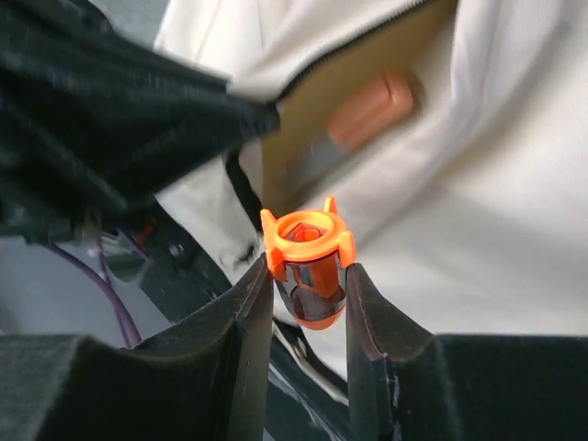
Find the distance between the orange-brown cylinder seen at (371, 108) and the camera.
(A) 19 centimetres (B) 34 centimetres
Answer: A
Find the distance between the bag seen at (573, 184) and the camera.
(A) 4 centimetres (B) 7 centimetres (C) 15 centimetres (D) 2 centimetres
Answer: C
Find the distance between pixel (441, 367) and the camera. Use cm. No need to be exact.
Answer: 3 centimetres
